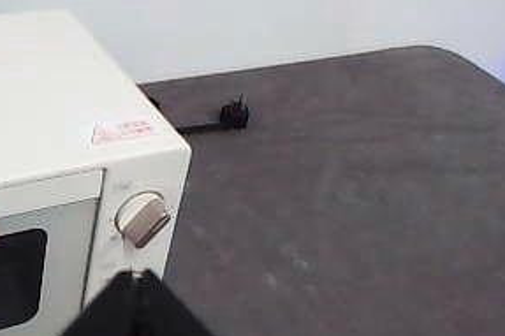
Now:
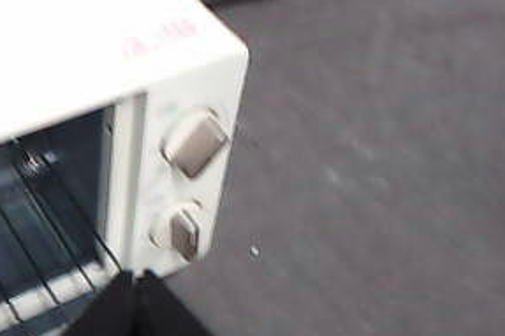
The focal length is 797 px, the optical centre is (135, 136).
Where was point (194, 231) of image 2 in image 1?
hidden
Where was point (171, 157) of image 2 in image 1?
[122, 228]
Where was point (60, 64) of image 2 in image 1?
[39, 140]
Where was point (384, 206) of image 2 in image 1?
[312, 310]
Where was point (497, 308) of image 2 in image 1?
out of view
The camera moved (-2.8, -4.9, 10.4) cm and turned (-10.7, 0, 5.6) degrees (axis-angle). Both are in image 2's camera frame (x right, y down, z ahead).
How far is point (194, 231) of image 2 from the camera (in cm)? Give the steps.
Match in image 1: hidden, so can't triangulate
Depth by eye ≈ 47.2 cm
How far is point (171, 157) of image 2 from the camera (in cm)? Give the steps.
Match in image 1: (122, 228)
Lens distortion: small
With the camera's turn undone = (122, 228) rotated by (10.7, 0, -5.6) degrees = (124, 80)
Disparity in y = 80 - 157 = -77 px
Pixels from centre = 80 - 136 = -56 px
Depth = (focal length * move down - pixels from centre * move ahead) / disparity = (797 * (-4.9) - (-56) * 10.4) / (-77) = (-3905.3 - (-582.4)) / (-77) = -3322.9 / (-77) = 43.2 cm
